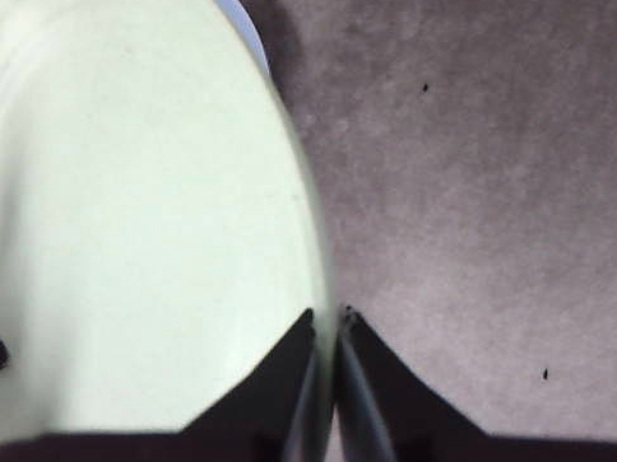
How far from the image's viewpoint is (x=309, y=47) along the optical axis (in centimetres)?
35.3

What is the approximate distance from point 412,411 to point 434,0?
279mm

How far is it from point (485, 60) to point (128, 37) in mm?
203

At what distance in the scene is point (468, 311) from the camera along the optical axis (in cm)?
31.7

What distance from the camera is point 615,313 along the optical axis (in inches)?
11.10

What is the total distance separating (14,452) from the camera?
0.193 feet

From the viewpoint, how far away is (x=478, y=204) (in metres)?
0.310

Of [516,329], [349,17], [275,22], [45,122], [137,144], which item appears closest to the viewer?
[137,144]

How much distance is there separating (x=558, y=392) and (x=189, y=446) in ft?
0.937

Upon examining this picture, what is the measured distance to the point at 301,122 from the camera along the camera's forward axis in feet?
1.179

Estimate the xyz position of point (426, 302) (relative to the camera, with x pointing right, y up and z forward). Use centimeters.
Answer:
(6.8, -4.1, 32.9)

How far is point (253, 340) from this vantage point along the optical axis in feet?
0.528

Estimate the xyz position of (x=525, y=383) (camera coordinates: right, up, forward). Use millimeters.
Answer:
(116, -82, 306)

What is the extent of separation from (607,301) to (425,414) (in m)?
0.236

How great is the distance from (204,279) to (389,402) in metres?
0.092

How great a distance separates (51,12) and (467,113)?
211mm

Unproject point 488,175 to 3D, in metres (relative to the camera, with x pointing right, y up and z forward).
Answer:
(0.098, 0.030, 0.306)

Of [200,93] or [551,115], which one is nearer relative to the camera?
[200,93]

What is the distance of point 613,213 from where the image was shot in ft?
0.914

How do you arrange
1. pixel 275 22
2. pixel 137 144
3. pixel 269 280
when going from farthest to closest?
pixel 275 22 > pixel 137 144 > pixel 269 280

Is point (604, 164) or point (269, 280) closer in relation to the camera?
point (269, 280)

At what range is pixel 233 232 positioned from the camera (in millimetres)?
161

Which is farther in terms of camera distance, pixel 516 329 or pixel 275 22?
pixel 275 22
